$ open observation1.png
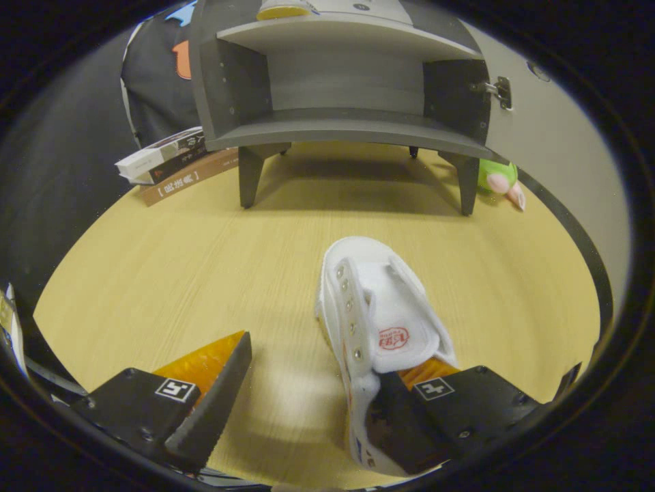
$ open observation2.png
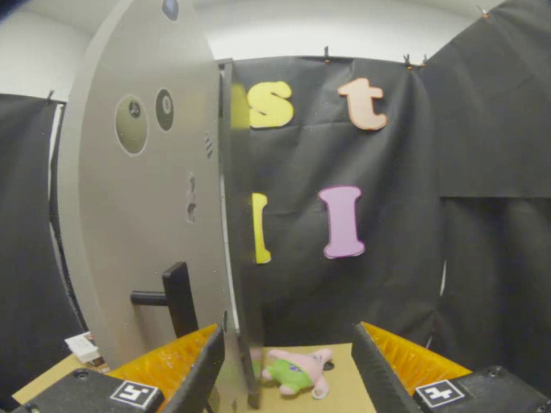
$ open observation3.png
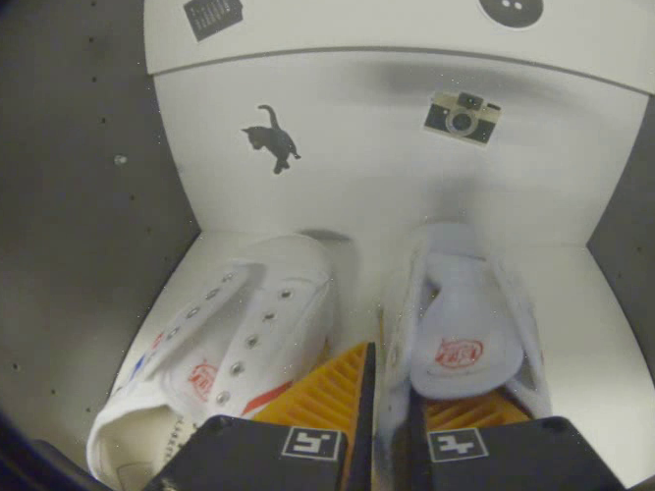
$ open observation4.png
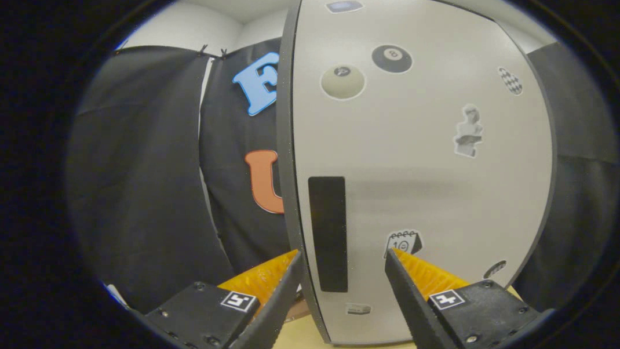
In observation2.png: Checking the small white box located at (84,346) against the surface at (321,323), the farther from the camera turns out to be the surface at (321,323).
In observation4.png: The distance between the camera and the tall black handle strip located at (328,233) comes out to 20.1 centimeters.
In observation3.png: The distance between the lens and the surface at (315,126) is 18.5 centimeters.
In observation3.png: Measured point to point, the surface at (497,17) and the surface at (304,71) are 11.9 centimeters apart.
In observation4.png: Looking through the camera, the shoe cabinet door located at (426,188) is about 16.3 centimeters away.
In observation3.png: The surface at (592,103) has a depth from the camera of 12.7 centimeters.
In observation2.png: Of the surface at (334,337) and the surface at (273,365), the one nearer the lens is the surface at (273,365).
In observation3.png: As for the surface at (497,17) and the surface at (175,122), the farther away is the surface at (175,122).
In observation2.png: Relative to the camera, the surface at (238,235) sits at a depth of 48.2 centimeters.
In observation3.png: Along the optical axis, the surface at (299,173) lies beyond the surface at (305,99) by 4.1 centimeters.
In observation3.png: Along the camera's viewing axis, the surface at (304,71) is 15.8 centimeters out.
